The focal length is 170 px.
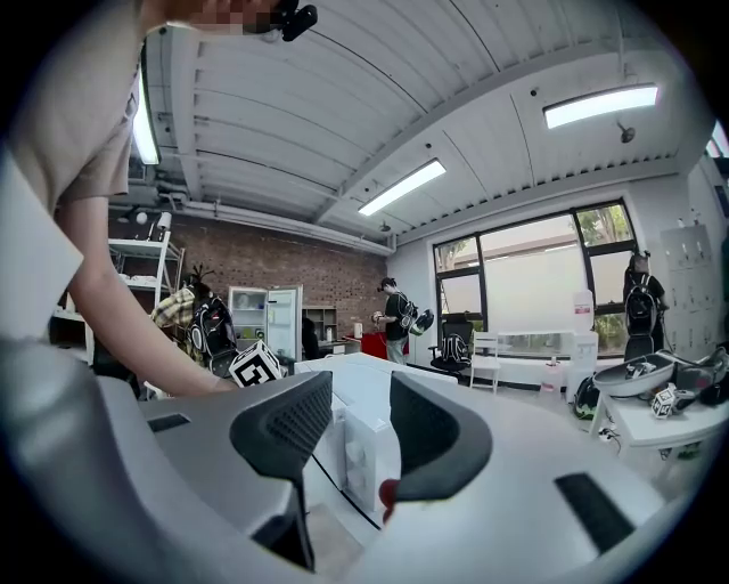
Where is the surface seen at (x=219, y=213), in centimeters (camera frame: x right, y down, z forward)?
(-205.4, -105.5, 187.8)

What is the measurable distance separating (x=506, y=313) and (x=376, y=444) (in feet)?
10.476

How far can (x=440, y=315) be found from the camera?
131.15 inches

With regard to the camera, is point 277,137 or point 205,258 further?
point 205,258

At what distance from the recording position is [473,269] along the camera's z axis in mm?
2882

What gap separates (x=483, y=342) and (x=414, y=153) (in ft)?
9.229

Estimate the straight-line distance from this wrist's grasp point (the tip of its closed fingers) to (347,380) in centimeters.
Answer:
38.6

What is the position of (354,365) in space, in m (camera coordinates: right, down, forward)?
(-0.036, 0.267, 0.567)

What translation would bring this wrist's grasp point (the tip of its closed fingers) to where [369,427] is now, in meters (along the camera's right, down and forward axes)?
(0.014, 0.178, 0.135)

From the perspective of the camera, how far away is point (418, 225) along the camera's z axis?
339.9cm

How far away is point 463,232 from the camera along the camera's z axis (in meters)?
2.910

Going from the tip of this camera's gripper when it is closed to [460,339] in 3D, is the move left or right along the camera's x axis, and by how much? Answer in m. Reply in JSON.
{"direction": "right", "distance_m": 1.423}

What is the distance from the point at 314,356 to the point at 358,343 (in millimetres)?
997

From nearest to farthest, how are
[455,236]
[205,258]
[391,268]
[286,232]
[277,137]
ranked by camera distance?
1. [277,137]
2. [205,258]
3. [286,232]
4. [455,236]
5. [391,268]

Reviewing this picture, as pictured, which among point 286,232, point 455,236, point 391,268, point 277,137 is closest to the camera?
point 277,137

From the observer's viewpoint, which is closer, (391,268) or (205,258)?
(205,258)

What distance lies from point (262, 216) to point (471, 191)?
312.3 cm

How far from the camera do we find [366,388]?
15.00 inches

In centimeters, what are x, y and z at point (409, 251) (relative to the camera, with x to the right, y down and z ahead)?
(100.5, -84.6, 378.7)

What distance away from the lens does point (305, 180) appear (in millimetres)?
2037

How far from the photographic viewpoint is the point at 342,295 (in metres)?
3.370

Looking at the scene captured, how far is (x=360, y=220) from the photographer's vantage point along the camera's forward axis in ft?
10.612

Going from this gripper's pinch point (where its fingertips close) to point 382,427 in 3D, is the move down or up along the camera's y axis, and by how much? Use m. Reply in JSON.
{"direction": "down", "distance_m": 0.174}

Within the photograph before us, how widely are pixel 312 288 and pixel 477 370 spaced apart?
317.3 centimetres

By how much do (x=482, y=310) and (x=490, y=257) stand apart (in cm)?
96.8

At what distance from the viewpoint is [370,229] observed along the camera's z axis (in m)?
3.614

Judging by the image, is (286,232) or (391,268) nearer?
(286,232)
